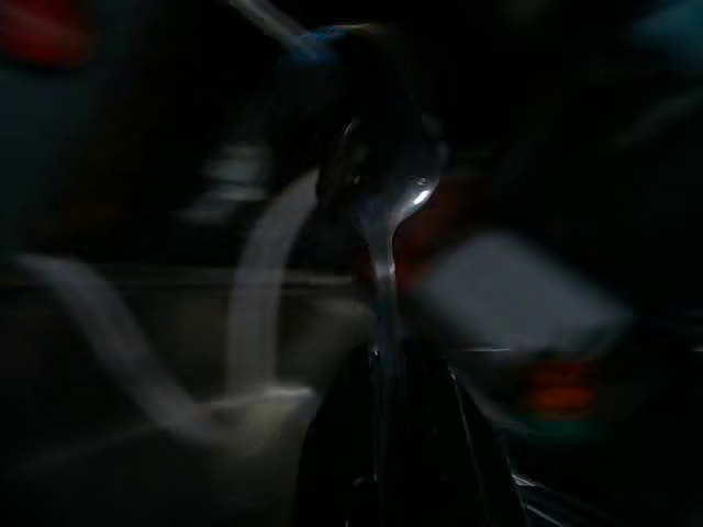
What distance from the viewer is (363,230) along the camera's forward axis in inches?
4.74

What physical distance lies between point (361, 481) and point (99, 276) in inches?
14.03

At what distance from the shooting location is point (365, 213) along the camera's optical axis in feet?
0.404

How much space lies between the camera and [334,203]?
0.130 m

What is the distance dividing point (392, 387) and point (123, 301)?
348 mm

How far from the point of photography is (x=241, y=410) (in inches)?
20.01

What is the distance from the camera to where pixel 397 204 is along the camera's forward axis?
0.408 ft

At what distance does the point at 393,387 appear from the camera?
0.091 metres

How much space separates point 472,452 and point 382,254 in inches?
2.20

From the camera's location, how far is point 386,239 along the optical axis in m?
0.119

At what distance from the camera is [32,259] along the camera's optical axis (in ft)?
1.049

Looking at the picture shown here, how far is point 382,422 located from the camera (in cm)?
8.6

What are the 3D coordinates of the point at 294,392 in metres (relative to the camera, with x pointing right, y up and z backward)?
(-0.079, -0.165, -0.571)

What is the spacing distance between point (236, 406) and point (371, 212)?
1.448ft

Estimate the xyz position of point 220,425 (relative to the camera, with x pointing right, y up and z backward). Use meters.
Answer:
(-0.150, -0.178, -0.489)

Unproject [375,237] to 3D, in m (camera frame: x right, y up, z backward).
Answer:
(0.005, 0.007, -0.119)

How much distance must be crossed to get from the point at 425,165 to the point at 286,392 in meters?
0.486
